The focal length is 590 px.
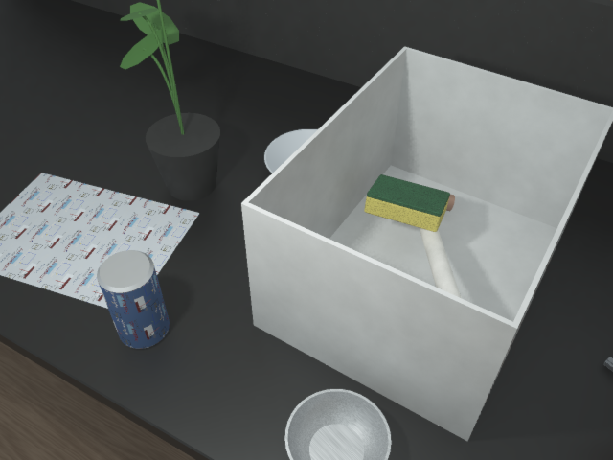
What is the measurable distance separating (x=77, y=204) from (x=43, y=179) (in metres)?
0.095

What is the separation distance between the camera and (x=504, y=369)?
0.742 m

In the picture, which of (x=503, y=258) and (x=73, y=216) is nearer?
(x=503, y=258)

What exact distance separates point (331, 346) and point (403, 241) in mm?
248

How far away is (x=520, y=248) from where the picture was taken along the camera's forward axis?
2.896 feet

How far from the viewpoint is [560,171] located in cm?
85.0

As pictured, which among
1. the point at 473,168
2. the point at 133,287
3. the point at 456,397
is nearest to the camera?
the point at 456,397

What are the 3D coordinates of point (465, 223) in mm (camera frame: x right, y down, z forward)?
(245, -10, 919)

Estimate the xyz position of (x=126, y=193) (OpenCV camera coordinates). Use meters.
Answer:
(-0.294, -0.060, 0.971)

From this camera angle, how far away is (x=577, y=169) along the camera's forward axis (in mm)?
834

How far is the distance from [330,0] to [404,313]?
72.6 centimetres

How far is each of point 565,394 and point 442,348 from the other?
9.06 inches

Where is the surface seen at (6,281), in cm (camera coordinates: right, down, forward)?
(-42.5, 7.2, 83.9)

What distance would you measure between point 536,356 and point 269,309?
1.133 feet

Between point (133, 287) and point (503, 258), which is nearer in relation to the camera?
point (133, 287)

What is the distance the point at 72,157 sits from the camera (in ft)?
3.396

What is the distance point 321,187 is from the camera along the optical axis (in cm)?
79.1

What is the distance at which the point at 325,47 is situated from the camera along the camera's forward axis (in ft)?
3.870

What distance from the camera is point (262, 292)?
72.2 centimetres

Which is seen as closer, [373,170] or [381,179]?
[381,179]

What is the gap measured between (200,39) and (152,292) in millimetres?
804

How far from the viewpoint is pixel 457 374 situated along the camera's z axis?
1.996 ft

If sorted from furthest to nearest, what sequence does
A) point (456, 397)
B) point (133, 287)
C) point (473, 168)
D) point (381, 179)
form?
point (473, 168) → point (381, 179) → point (133, 287) → point (456, 397)
